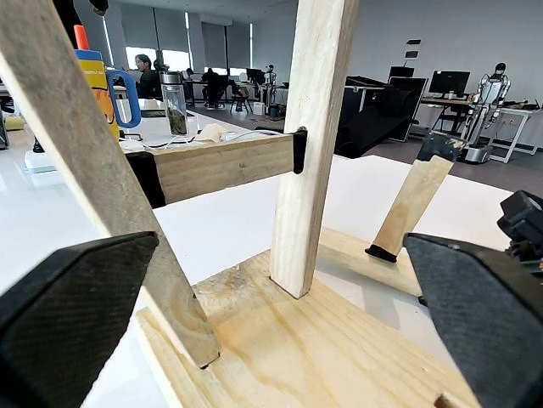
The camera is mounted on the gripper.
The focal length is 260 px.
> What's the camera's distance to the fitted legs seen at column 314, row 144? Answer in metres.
0.173
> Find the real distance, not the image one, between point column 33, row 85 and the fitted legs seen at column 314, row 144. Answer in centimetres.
13.9
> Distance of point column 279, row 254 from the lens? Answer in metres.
0.209
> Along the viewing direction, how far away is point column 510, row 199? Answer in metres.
0.189
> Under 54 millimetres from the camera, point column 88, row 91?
no
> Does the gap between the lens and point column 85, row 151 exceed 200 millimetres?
no
